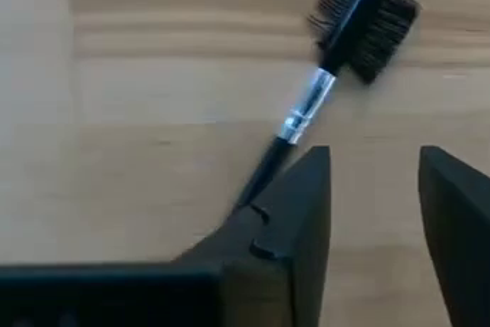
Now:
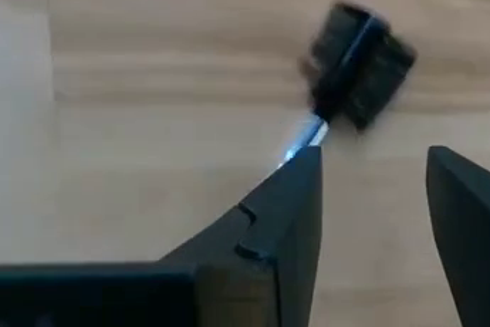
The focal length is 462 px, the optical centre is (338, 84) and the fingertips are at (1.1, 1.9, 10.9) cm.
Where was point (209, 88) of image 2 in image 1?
[218, 44]
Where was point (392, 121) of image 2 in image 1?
[398, 75]
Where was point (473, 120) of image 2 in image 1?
[478, 74]
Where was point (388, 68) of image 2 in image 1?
[392, 23]
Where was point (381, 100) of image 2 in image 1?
[386, 54]
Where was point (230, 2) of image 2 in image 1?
out of view
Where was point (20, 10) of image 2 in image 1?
out of view
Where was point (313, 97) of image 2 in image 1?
[319, 52]
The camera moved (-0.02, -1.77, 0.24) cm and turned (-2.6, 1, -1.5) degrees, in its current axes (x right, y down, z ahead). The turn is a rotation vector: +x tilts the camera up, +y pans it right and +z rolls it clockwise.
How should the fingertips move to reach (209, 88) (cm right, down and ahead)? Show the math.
Same point in image 1: (218, 44)
Lens distortion: small
Corrected for the turn = (218, 44) rotated by (2.6, -1, 1.5) degrees = (210, 19)
Parallax in y = 19 - 88 = -69 px
Pixels from centre = 19 - 84 = -65 px
Depth = (focal length * move down - pixels from centre * move ahead) / parallax = (462 * (-1.77) - (-65) * 0.24) / (-69) = (-817.74 - (-15.6)) / (-69) = -802.14 / (-69) = 11.6 cm
Right of the camera = (x - centre x) * depth / focal length = (209 - 338) * 11.6 / 462 = -3.2 cm
Down from the camera = (y - centre y) * depth / focal length = (88 - 84) * 11.6 / 462 = 0.1 cm
Offset = (right, down, depth) - fingertips = (-3.2, 0.1, 11.6) - (1.1, 1.9, 10.9) = (-4.3, -1.8, 0.7) cm
Between the fingers? maybe
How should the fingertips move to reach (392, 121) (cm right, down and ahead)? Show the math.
Same point in image 1: (398, 75)
Lens distortion: small
Corrected for the turn = (398, 75) rotated by (2.6, -1, 1.5) degrees = (390, 56)
Parallax in y = 56 - 121 = -65 px
Pixels from centre = 56 - 84 = -28 px
Depth = (focal length * move down - pixels from centre * move ahead) / parallax = (462 * (-1.77) - (-28) * 0.24) / (-65) = (-817.74 - (-6.72)) / (-65) = -811.02 / (-65) = 12.5 cm
Right of the camera = (x - centre x) * depth / focal length = (392 - 338) * 12.5 / 462 = 1.5 cm
Down from the camera = (y - centre y) * depth / focal length = (121 - 84) * 12.5 / 462 = 1.0 cm
Offset = (right, down, depth) - fingertips = (1.5, 1.0, 12.5) - (1.1, 1.9, 10.9) = (0.4, -0.9, 1.6) cm
Between the fingers? no
